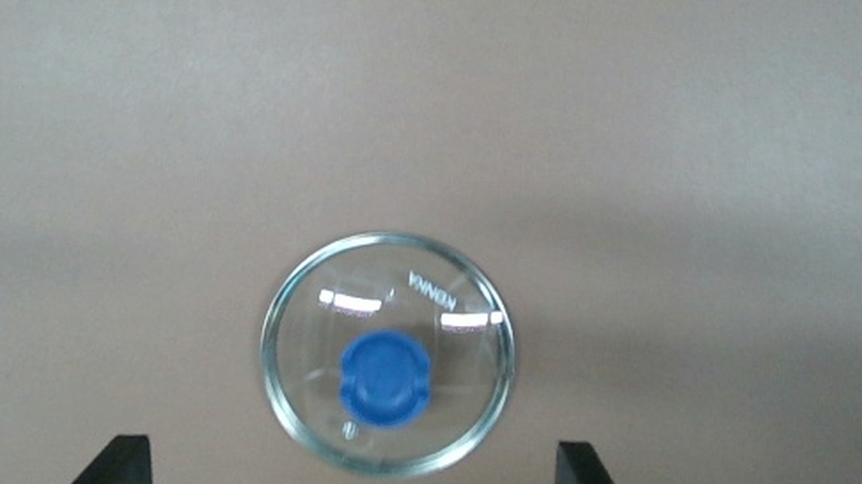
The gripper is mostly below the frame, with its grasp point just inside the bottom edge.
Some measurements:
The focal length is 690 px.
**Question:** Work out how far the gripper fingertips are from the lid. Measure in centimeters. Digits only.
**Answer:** 26.0

